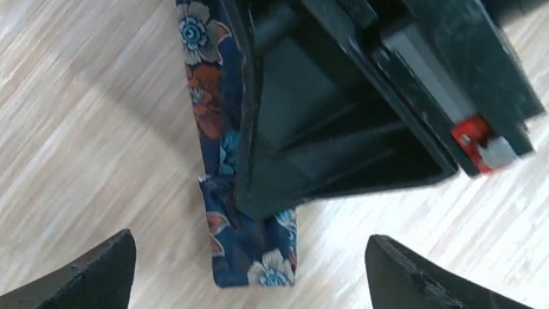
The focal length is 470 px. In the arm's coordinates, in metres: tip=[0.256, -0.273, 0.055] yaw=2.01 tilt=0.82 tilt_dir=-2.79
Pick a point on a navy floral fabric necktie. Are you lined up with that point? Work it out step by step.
Navy floral fabric necktie: at (253, 252)
Going straight down, the gripper lands at: (244, 219)
Error right in the image ≈ 0.003 m
Error up in the image ≈ -0.011 m
Image right, in the arm's axes = (cos(yaw), sin(yaw)) = (cos(2.01), sin(2.01)) = (-0.425, 0.905)
Image up, in the arm's axes = (-sin(yaw), cos(yaw)) = (-0.905, -0.425)
Move = error right × image right + error up × image up = 0.003 × (-0.425, 0.905) + (-0.011) × (-0.905, -0.425) = (0.009, 0.007) m
Target = tip + move = (0.256, -0.273) + (0.009, 0.007) = (0.265, -0.266) m
Length of the move = √(0.009² + 0.007²) = 0.011 m
Lined up (within 0.02 m)? 0.011 < 0.02, so yes
